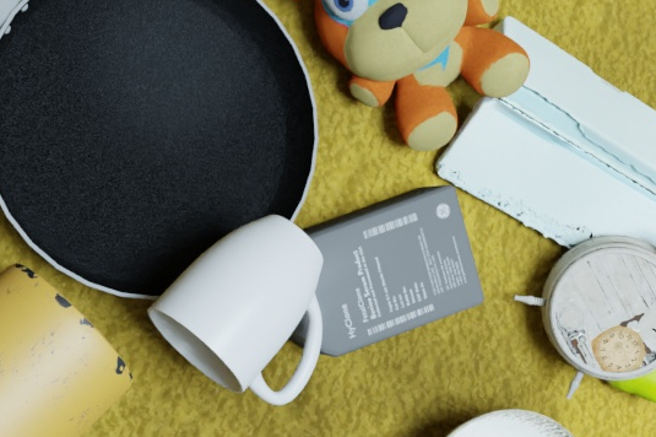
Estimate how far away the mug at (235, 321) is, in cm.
65.9
